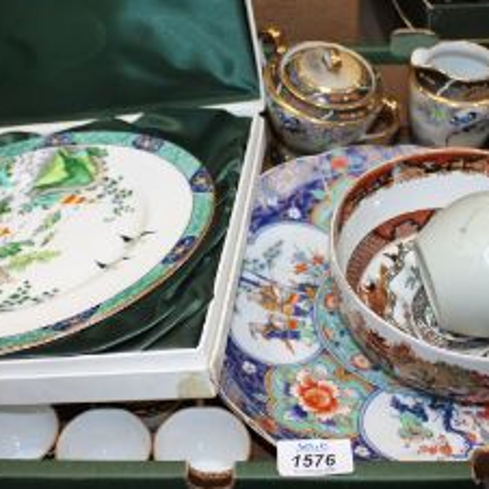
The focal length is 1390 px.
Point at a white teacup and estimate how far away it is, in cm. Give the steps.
Location: (104, 438)
Edge pixels: (59, 440), (150, 435)
Size in the image = √((150 − 59)² + (440 − 435)²) = 91 px
Real size ≈ 6.2 cm
Depth = focal length × real size / size in the image = 1390 × 6.2 / 91 = 94.7 cm
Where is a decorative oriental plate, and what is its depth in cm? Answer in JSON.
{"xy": [342, 381], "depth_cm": 94.9}
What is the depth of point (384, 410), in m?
0.932
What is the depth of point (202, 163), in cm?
101.3
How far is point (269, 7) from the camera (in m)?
1.196
